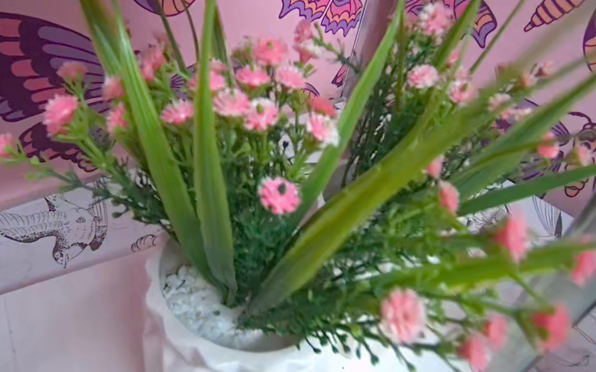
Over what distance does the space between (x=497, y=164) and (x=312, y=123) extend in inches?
2.92

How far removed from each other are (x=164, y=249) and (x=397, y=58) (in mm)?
116

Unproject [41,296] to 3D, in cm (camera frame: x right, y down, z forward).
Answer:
(-15.6, 6.2, 21.4)

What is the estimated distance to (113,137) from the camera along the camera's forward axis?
0.116m

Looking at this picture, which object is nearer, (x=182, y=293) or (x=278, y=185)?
(x=278, y=185)

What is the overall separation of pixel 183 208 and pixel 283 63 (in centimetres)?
5.1

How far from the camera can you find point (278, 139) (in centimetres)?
10.9

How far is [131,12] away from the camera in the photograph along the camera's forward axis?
0.387 metres

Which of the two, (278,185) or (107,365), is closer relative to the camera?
(278,185)

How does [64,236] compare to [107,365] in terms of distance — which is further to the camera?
[64,236]

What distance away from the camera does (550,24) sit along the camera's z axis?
523mm

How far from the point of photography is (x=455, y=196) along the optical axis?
0.119m

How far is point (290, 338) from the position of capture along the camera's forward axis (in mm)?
143

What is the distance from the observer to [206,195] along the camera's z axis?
0.305 feet

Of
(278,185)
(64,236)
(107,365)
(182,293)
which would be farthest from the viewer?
(64,236)

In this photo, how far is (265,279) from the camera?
0.393 feet

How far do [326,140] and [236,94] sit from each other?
0.026 m

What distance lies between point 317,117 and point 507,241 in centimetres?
5.4

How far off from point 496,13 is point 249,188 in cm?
56.4

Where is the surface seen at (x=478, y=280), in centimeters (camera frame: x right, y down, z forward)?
(4.1, 2.1, 9.2)

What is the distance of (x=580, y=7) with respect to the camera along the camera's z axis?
1.641ft

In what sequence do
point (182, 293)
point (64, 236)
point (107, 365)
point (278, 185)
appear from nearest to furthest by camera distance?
point (278, 185), point (182, 293), point (107, 365), point (64, 236)

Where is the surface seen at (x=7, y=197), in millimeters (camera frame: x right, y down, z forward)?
(-299, 11, 370)
